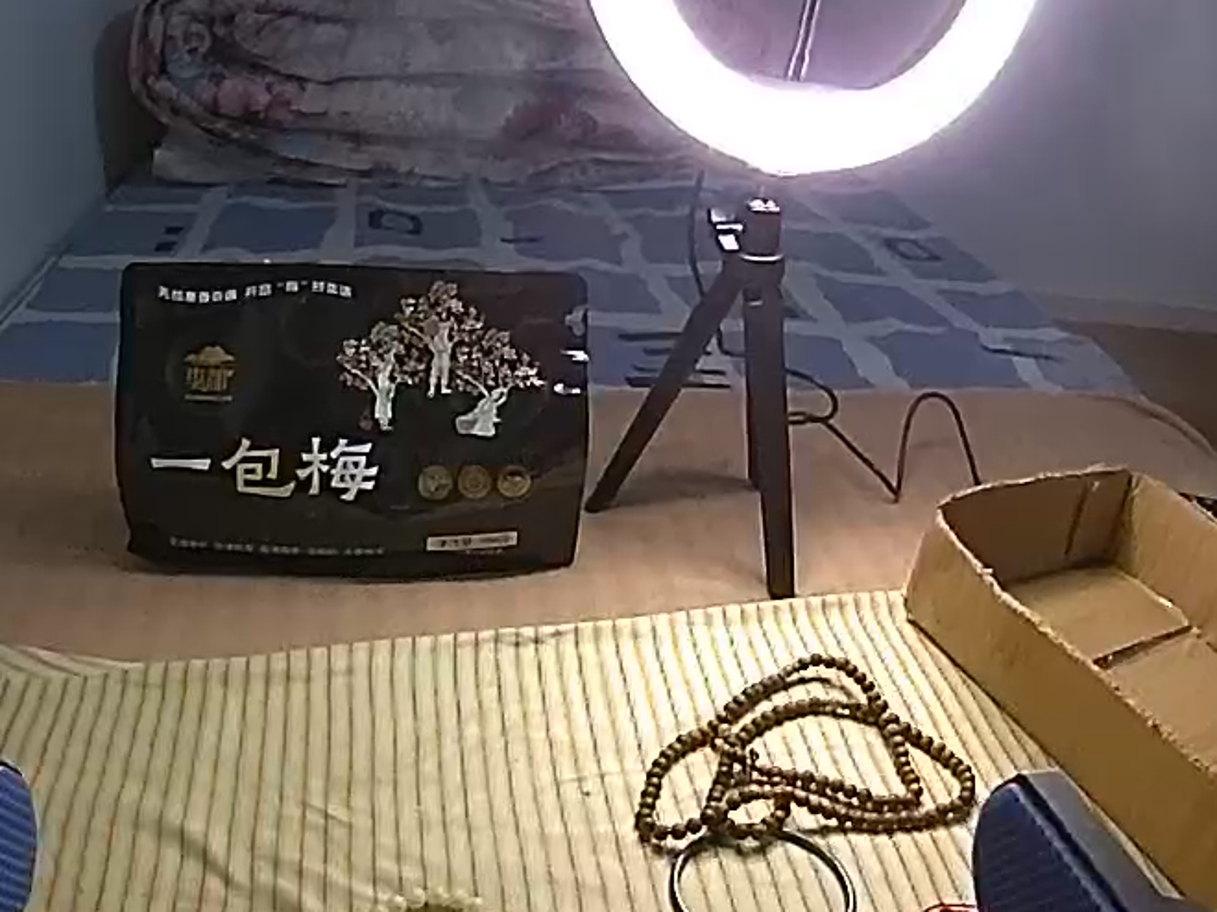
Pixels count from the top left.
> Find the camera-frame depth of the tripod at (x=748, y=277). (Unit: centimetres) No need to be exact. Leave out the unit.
56
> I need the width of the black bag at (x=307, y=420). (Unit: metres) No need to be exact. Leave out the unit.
0.16
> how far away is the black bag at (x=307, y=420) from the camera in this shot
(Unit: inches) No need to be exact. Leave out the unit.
22
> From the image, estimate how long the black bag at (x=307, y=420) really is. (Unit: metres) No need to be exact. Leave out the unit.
0.23
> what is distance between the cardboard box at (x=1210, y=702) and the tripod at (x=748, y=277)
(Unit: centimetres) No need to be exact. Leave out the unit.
33
